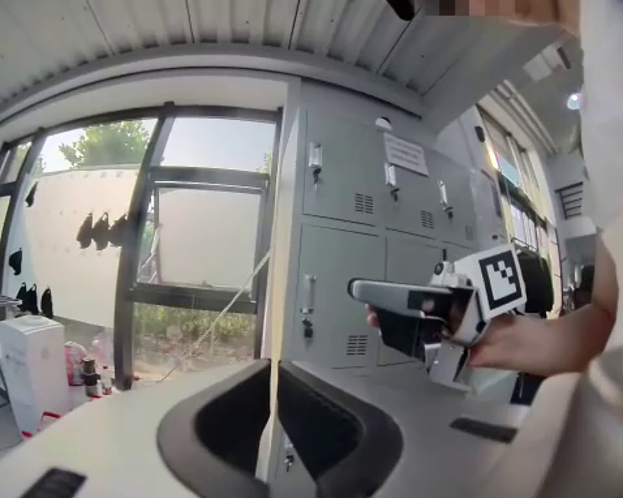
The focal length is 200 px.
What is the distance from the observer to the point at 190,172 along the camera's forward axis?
3.915 feet

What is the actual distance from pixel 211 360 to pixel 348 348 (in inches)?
41.20

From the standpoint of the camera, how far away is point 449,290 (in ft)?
0.613

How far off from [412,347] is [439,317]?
0.064 metres

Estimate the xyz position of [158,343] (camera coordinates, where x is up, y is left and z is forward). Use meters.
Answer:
(-0.640, 1.019, 0.993)

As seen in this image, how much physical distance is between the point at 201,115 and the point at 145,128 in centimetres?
49.2

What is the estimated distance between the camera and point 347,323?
0.575 m

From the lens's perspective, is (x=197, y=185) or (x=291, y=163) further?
(x=197, y=185)

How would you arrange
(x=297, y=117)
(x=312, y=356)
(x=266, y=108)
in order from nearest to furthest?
(x=312, y=356) < (x=297, y=117) < (x=266, y=108)

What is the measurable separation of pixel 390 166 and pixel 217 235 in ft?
3.634

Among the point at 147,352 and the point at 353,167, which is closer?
the point at 353,167

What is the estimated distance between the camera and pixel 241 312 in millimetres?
1158

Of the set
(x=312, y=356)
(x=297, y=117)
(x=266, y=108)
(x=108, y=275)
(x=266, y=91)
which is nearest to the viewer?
(x=312, y=356)

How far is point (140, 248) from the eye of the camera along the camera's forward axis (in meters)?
1.021

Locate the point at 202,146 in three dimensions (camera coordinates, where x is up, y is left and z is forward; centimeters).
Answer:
(82.2, 81.3, 130.6)

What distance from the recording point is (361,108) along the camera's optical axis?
142.1 centimetres

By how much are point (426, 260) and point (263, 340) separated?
947mm

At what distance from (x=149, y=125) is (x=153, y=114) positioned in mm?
115

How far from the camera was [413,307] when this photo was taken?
0.193 meters

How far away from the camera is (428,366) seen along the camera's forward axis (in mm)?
190

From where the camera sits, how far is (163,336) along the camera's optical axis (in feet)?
3.322

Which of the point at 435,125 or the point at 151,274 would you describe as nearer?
the point at 151,274

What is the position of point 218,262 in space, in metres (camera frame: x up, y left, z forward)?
(-0.088, 0.627, 1.232)
